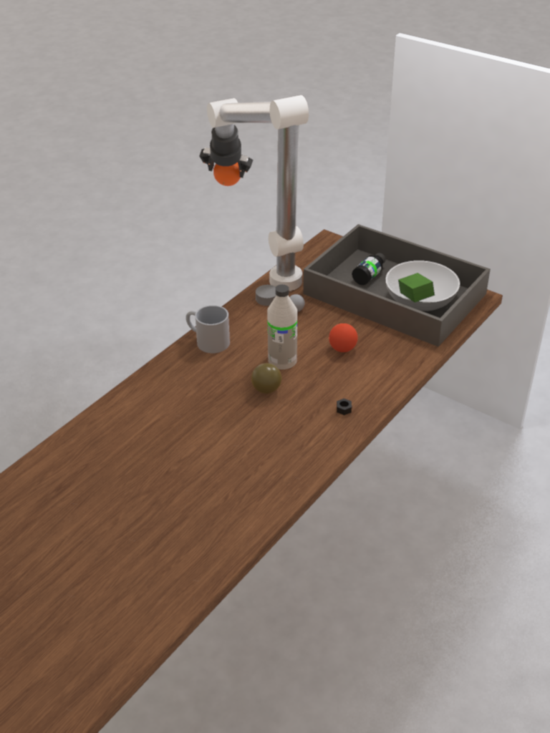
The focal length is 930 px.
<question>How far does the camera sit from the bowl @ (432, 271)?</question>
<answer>2.34 metres.</answer>
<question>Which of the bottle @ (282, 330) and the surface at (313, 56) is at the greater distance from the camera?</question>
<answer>The surface at (313, 56).</answer>
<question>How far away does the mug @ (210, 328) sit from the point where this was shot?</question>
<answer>2.11 metres.</answer>
